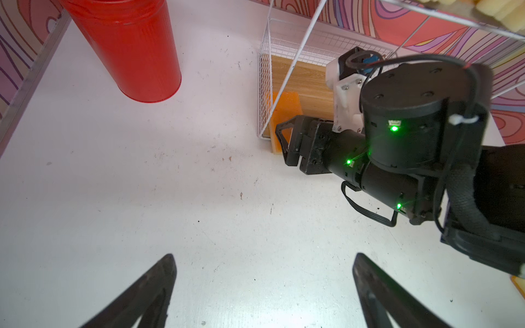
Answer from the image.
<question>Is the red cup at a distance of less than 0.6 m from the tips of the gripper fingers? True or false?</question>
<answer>True</answer>
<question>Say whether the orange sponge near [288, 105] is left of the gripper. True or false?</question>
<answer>False</answer>
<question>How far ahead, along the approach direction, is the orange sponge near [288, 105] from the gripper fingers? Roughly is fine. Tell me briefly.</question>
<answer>0.30 m along the approach axis.</answer>
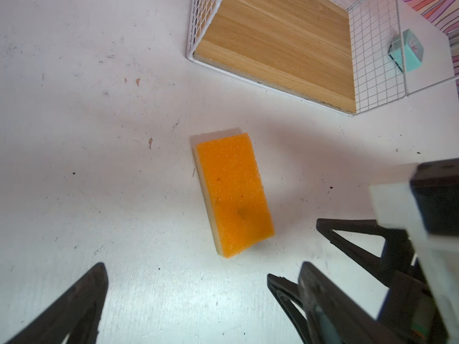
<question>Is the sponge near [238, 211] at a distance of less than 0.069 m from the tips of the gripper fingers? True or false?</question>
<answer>False</answer>
